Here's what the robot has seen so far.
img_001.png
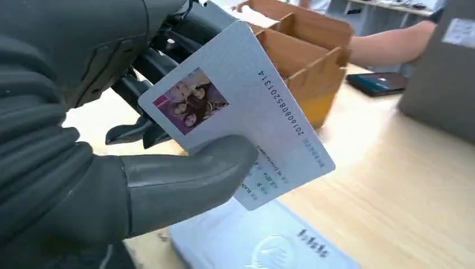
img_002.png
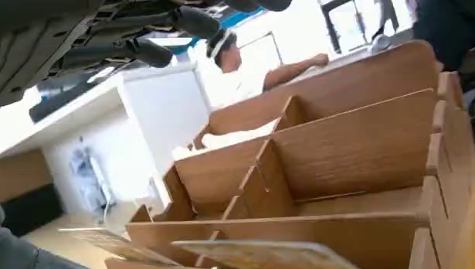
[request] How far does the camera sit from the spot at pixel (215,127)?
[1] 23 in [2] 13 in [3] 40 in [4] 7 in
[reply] [2] 13 in
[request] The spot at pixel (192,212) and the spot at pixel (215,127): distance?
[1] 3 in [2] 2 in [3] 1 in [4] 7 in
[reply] [1] 3 in
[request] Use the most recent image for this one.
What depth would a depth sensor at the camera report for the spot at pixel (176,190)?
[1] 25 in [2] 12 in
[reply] [2] 12 in
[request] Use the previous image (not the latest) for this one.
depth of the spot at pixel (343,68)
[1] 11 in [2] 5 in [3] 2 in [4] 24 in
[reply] [1] 11 in
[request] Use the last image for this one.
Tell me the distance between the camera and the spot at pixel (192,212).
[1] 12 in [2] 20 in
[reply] [1] 12 in
